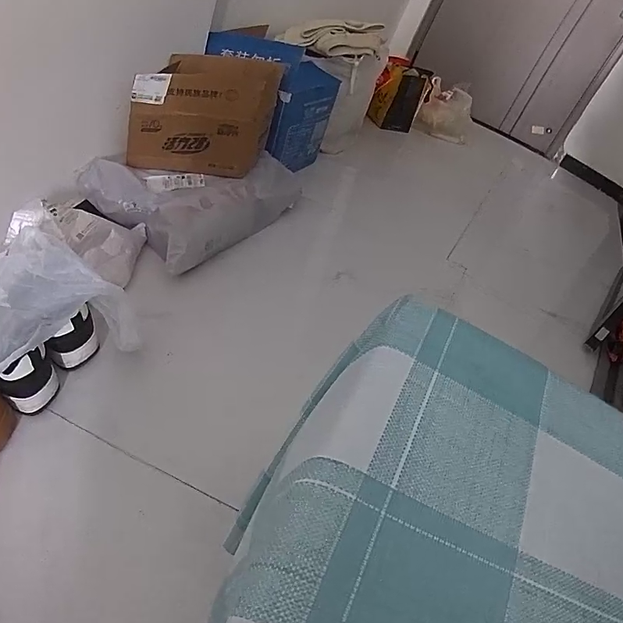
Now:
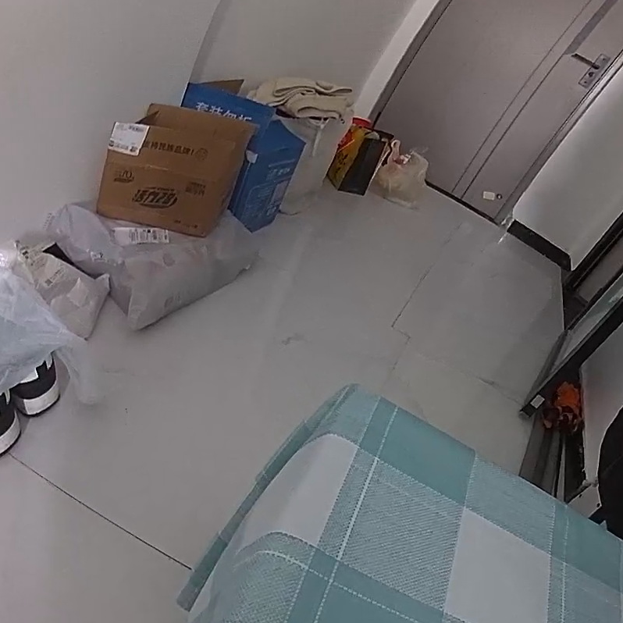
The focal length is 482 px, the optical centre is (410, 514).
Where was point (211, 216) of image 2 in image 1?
[248, 157]
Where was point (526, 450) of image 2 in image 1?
[592, 384]
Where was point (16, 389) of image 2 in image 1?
[51, 343]
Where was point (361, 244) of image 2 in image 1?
[409, 180]
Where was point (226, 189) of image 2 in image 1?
[261, 129]
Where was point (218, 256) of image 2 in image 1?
[258, 195]
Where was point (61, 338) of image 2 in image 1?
[95, 287]
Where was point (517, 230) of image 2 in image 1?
[569, 164]
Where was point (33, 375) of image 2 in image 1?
[68, 328]
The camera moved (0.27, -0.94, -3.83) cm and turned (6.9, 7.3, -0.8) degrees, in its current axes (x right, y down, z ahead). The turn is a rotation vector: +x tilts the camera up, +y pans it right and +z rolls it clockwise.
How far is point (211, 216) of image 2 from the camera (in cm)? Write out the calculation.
Match in image 1: (248, 157)
Lens distortion: too large to triangulate
Depth ≈ 74.6 cm
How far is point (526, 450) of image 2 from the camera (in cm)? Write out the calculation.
Match in image 1: (592, 384)
Lens distortion: too large to triangulate
Depth ≈ 107.0 cm
